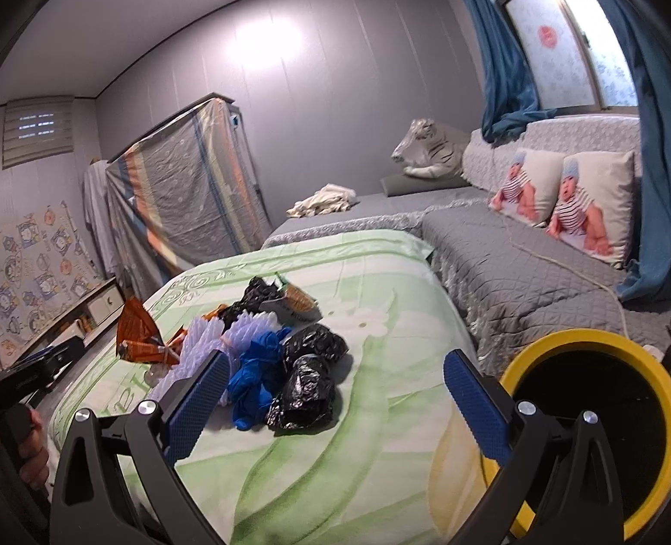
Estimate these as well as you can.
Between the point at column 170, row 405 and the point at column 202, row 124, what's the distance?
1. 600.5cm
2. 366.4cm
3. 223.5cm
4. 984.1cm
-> 3
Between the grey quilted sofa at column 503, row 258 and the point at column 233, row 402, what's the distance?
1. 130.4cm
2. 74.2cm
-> 2
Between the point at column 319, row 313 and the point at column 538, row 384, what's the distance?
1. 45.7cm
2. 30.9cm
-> 2
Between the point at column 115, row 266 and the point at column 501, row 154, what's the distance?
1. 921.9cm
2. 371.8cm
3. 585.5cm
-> 2
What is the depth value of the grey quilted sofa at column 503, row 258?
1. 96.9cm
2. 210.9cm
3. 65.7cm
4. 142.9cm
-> 3
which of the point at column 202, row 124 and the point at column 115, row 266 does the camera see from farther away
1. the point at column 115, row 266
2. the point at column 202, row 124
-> 1
